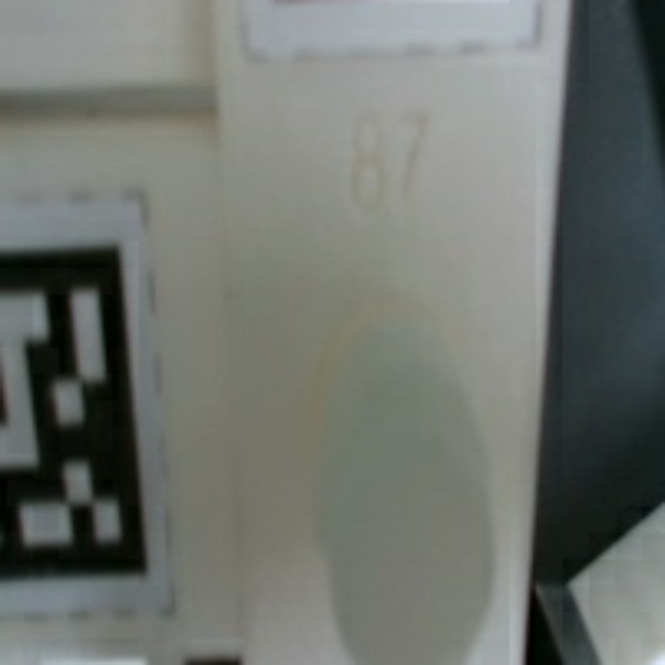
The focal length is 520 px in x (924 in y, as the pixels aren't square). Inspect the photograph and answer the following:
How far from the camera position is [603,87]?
0.143m

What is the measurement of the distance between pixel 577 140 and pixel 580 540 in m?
0.072

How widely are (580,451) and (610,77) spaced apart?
6.3 cm

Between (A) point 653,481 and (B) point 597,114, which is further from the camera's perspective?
(A) point 653,481

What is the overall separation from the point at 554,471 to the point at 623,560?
0.089 ft

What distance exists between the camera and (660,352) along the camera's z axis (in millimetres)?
157

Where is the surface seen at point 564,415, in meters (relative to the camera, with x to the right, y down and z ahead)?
(0.071, 0.014, 0.160)

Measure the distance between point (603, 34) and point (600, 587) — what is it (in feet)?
0.307

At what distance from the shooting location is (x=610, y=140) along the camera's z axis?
14.6cm

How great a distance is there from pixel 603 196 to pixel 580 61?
23 mm

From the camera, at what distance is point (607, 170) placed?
0.147 metres

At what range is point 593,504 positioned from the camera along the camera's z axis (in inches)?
6.53

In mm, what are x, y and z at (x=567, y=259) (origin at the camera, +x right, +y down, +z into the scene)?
(68, -12, 151)

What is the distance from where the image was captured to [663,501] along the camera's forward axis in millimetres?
166

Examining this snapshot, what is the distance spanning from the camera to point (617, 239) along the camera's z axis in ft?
0.495

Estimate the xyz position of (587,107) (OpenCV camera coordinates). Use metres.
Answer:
(0.070, -0.035, 0.144)

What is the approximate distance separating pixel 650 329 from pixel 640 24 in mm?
50

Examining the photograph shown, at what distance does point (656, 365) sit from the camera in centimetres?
15.8

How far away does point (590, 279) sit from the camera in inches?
6.01
